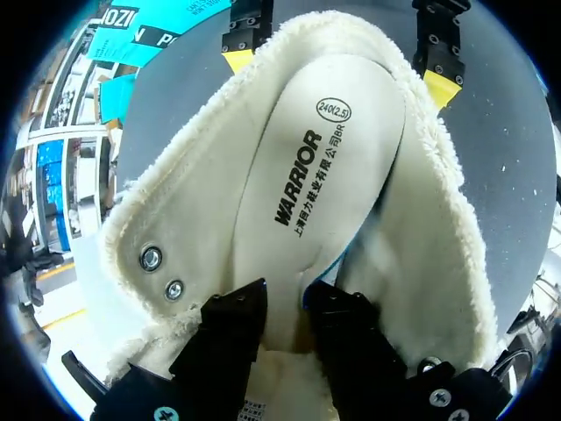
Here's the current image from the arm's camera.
Question: If you measured from the camera, would the spot at pixel (306,266) or the spot at pixel (138,156) be closer? Answer in a sentence.
Answer: The spot at pixel (306,266) is in front.

Question: From where this photo was taken, how far away is the spot at pixel (302,263), in mm? A rough figure will do. Tell me briefly.
Answer: 100 millimeters.

Question: Judging by depth only, is the spot at pixel (173,81) nearer to the viewer than the spot at pixel (207,67)?
Answer: no

Question: Determine whether the spot at pixel (294,284) is positioned at a distance of less than 70 millimeters from the camera.
Answer: no

Question: What distance is the spot at pixel (205,97) from the camera at, in mm? A rough figure will do. Answer in a sentence.
Answer: The depth is 134 millimeters.

